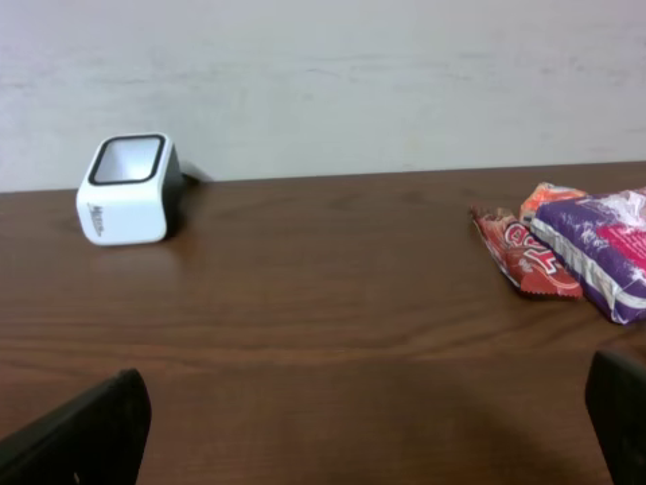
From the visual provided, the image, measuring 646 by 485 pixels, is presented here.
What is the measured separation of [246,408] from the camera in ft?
0.971

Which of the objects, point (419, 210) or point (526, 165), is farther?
point (526, 165)

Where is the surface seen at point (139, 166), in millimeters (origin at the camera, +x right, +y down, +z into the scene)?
(-199, -83, 489)

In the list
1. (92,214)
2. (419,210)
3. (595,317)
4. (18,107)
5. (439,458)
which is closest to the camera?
(439,458)

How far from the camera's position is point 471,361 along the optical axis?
0.312 m

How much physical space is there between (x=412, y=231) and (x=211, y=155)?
0.302 metres

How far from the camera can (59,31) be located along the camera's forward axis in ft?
1.738

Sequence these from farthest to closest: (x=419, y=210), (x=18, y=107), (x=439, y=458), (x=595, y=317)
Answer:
(x=18, y=107)
(x=419, y=210)
(x=595, y=317)
(x=439, y=458)

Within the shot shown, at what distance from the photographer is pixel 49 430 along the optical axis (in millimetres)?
74

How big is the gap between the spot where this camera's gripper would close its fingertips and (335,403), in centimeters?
21.0

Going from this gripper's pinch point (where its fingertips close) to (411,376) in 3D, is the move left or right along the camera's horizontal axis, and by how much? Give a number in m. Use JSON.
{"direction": "right", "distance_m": 0.056}

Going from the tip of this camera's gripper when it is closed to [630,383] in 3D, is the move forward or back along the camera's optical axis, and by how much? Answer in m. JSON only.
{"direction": "back", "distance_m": 0.019}

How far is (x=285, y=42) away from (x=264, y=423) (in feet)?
1.422

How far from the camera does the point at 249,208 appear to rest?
0.552 metres

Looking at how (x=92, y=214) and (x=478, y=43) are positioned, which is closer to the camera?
(x=92, y=214)

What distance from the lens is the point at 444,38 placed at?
0.523m

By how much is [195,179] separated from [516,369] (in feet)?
1.608

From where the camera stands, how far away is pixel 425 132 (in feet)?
1.923

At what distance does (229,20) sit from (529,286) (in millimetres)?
441

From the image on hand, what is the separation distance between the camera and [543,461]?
243mm

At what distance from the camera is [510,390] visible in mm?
288

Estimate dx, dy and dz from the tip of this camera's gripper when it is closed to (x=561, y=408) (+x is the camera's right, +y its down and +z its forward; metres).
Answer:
(0.148, 0.073, 0.176)

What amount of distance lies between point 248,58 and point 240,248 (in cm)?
24.2

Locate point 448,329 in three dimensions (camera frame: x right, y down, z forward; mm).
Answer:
(101, 69, 342)

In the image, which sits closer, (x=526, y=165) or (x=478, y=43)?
(x=478, y=43)

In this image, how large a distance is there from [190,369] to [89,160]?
1.363 feet

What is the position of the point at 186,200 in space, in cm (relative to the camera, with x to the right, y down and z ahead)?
(-17.8, -5.6, 58.8)
